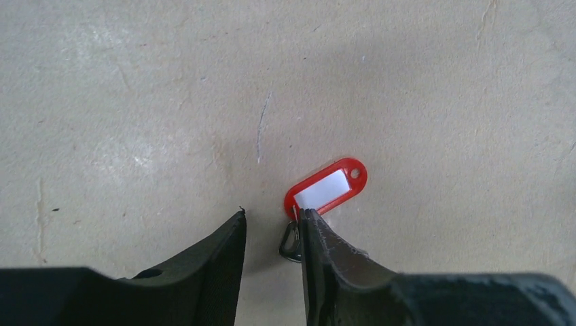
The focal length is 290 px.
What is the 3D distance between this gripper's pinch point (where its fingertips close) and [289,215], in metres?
0.012

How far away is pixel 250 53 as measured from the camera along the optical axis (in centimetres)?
14.4

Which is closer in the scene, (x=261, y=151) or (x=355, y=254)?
(x=355, y=254)

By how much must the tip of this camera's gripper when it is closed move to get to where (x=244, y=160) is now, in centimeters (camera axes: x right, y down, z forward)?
(-1.7, -2.7, 0.2)

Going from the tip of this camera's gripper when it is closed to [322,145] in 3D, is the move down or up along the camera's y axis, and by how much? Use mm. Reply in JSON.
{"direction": "up", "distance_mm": 35}

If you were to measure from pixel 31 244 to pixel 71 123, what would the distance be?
0.203ft

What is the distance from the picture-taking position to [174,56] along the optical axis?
5.43 inches

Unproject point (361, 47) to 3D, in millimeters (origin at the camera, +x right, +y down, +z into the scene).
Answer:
(36, -62, 153)

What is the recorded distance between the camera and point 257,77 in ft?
0.478

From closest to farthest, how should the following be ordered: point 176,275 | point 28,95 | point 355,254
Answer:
point 176,275, point 355,254, point 28,95

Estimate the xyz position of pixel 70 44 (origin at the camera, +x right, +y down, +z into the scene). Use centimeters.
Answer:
(-10.0, -5.4, 13.0)

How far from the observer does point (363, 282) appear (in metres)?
0.070

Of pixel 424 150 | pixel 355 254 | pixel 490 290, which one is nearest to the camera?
pixel 490 290

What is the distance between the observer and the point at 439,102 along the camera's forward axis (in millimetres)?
165

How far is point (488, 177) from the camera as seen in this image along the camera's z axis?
0.582 ft

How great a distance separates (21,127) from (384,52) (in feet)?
0.588

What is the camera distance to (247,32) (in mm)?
142

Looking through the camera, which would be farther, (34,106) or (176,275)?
(34,106)

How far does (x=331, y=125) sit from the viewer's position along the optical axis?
0.156m

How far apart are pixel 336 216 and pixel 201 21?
0.397 feet

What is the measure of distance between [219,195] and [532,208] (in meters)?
0.197

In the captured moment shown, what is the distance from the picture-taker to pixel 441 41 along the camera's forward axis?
0.160m

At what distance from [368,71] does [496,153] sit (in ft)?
0.315

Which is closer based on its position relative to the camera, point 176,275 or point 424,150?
point 176,275

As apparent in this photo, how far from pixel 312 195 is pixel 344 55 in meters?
0.075

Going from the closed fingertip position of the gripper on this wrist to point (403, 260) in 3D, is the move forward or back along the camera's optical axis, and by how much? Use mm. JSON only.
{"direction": "forward", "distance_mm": 27}

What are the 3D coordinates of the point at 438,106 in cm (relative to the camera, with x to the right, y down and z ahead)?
(8.3, -3.4, 16.5)
